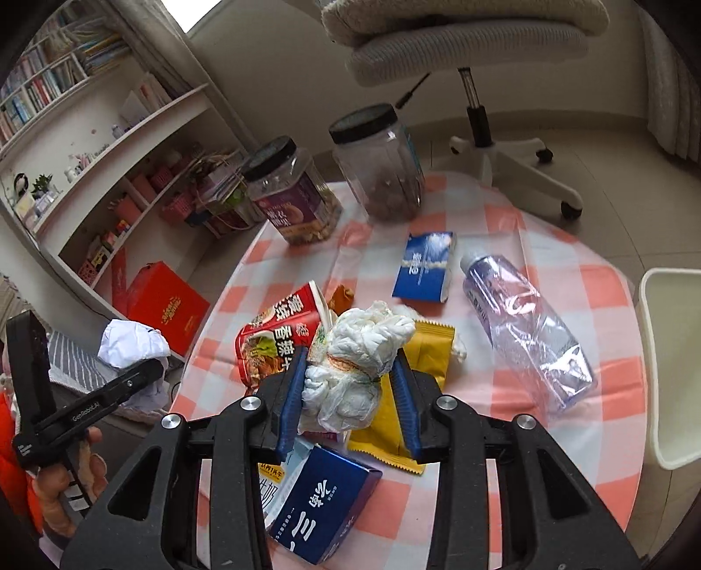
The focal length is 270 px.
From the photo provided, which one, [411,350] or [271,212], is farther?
[271,212]

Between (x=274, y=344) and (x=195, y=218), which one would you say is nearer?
(x=274, y=344)

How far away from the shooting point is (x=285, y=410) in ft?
0.26

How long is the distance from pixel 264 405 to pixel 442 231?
31.9cm

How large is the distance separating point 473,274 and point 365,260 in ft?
0.54

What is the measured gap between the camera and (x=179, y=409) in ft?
1.14

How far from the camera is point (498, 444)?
0.06m

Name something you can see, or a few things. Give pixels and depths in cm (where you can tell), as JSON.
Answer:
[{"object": "white bin", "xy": [670, 373]}, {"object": "dark blue box", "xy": [324, 509], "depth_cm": 15.9}, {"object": "yellow wrapper", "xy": [430, 353], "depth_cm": 21.6}, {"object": "small blue carton", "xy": [427, 268], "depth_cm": 29.0}, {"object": "white tissue wad", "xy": [357, 355], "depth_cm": 10.2}, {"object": "red instant noodle cup", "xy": [281, 333], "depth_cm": 21.6}]

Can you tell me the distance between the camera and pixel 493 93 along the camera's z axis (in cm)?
78.4

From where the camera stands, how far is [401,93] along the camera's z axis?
907 mm

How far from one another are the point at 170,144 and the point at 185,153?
10.6 centimetres

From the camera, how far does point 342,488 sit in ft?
0.55

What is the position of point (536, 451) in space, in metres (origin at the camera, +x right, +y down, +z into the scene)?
(0.052, 0.046, 0.051)

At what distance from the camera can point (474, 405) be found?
199mm

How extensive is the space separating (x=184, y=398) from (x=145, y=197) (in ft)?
3.46

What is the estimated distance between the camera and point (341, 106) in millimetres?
1009

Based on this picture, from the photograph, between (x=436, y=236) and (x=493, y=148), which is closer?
(x=436, y=236)

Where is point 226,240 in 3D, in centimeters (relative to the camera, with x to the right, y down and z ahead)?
(-67.1, -24.7, 134.1)
